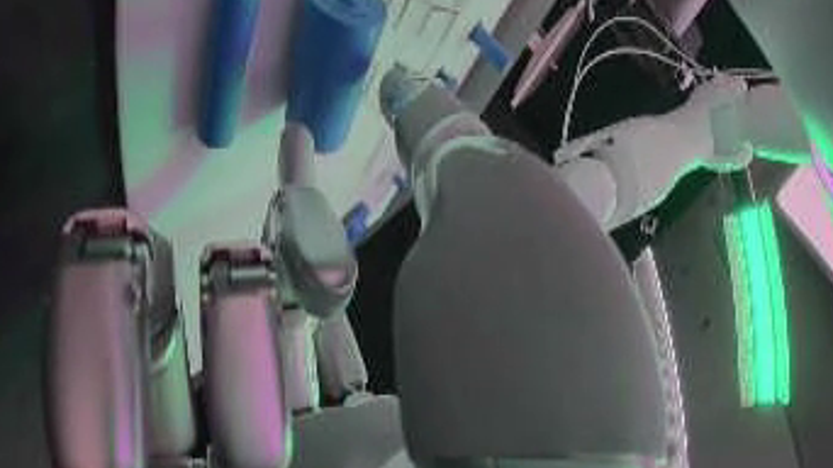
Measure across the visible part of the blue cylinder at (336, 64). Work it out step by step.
Actual size ≈ 2.9 cm
Endpoints: (294, 53), (366, 73)
Size in the image = √((366 − 294)² + (73 − 53)²) = 75 px
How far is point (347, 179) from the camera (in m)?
0.293
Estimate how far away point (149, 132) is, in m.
0.099
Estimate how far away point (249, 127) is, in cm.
14.4
